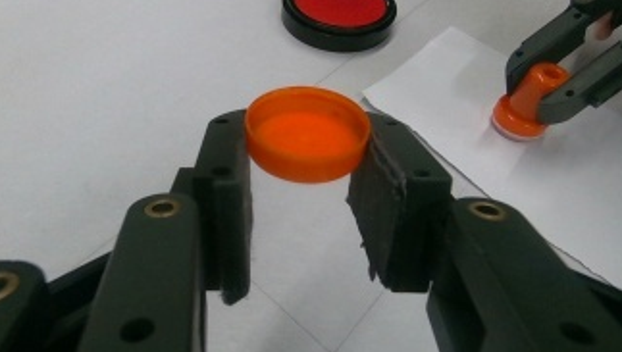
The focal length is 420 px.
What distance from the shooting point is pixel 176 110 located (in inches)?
8.07

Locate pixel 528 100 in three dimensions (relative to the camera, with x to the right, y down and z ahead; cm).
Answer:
(10.0, -3.5, 20.3)

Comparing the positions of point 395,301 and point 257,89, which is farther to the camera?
point 257,89

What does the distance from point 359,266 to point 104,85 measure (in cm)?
15.6

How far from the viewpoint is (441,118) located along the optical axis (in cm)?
22.3

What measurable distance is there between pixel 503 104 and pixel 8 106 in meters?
0.244

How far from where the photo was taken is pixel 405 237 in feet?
0.289

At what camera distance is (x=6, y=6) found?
238 millimetres

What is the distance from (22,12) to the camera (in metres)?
0.237

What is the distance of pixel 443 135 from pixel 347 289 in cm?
9.9

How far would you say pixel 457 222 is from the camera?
7.8 cm

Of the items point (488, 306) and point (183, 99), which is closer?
point (488, 306)

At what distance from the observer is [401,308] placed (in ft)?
0.522

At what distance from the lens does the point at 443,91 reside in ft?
0.773

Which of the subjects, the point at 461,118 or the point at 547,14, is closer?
the point at 461,118

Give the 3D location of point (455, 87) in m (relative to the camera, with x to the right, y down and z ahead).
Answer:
(0.079, -0.049, 0.239)

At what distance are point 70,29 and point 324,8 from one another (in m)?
0.149
